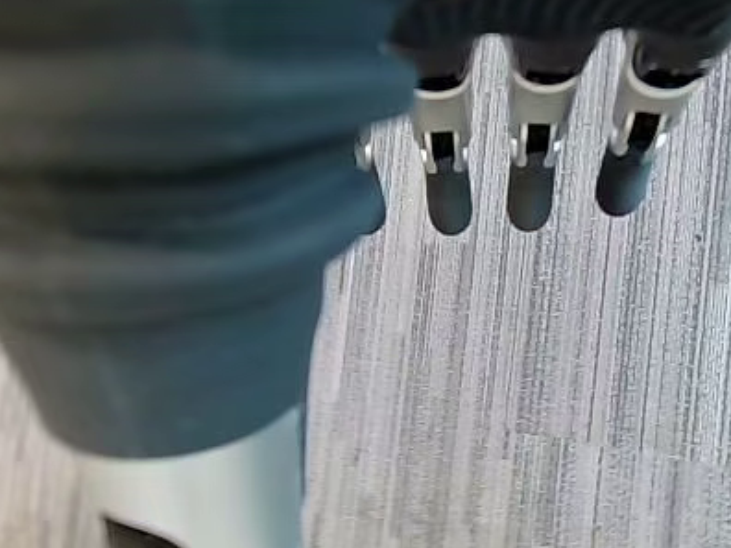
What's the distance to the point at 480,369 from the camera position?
~29 inches
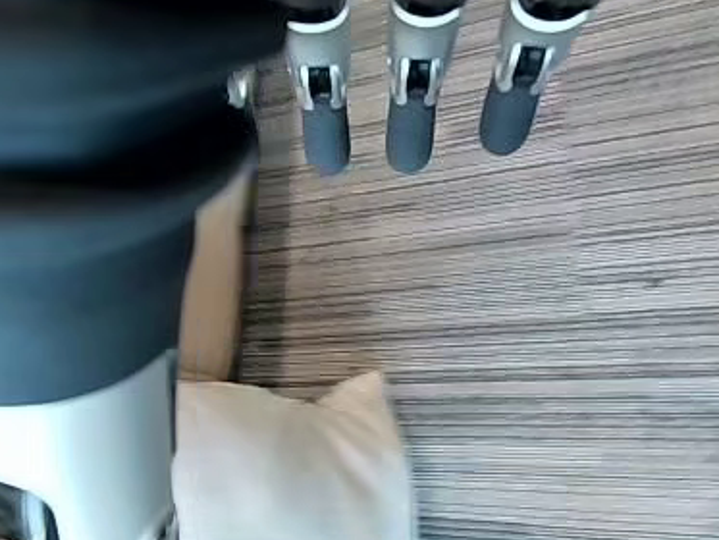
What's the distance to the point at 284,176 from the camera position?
~32 inches
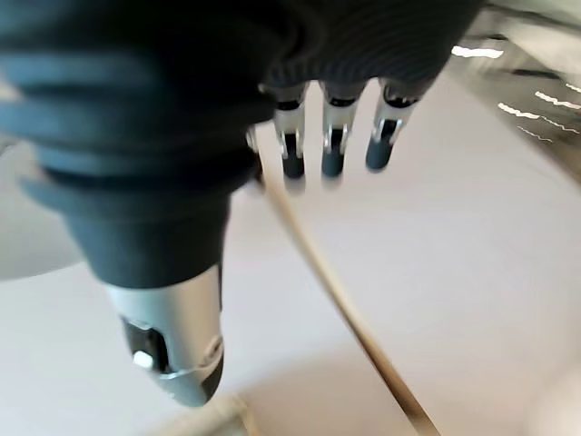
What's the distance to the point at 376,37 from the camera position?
~3 inches
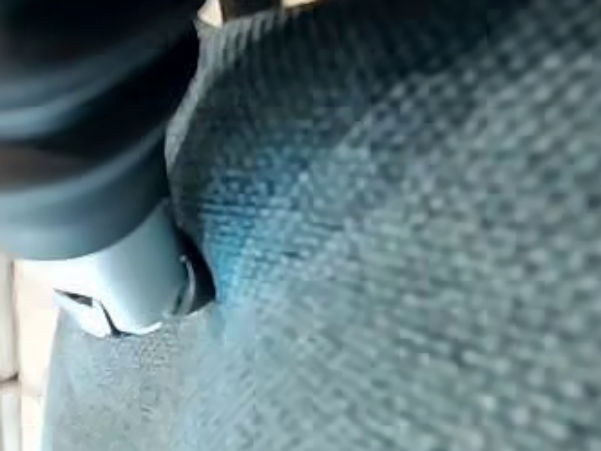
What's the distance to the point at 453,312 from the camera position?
~3 inches
